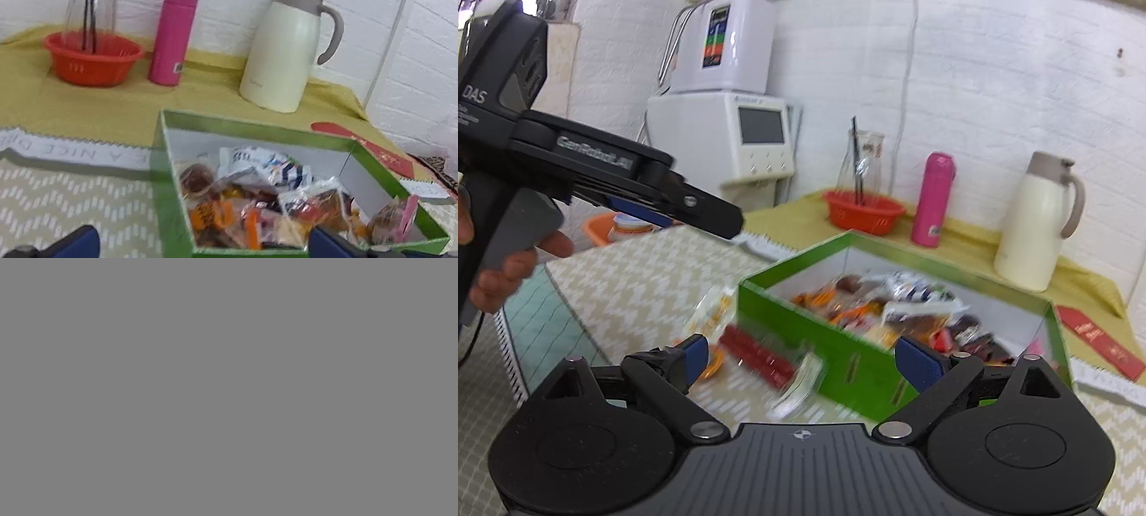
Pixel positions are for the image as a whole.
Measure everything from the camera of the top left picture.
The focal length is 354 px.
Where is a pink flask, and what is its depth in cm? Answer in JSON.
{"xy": [173, 34], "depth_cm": 62.1}
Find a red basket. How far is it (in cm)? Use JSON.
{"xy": [92, 58], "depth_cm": 51.0}
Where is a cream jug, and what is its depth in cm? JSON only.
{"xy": [287, 48], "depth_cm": 64.9}
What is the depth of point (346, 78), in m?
0.839
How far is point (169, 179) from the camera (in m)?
0.290
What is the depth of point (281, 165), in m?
0.356
